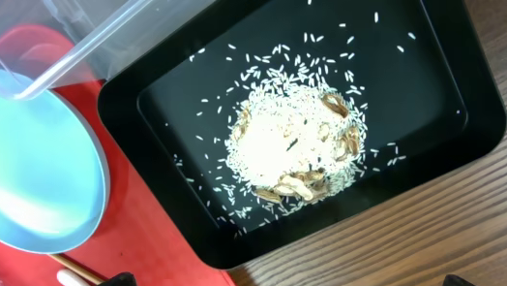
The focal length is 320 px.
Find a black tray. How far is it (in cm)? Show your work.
Location: (436, 111)
Endpoints: (139, 172), (472, 26)
Apparent size = sqrt((472 - 139)**2 + (172 - 26)**2) = 364 px
Real size ~ 27.0 cm
Depth = focal length * real size / apparent size = 320 * 27.0 / 364 = 23.7 cm
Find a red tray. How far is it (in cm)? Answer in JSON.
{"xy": [137, 245], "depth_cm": 33.6}
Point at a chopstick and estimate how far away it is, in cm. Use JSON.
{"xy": [57, 257], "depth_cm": 35.0}
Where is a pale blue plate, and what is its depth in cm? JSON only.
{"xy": [44, 169], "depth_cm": 31.4}
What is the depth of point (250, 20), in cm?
24.9
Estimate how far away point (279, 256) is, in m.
0.322
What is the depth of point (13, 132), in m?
0.303
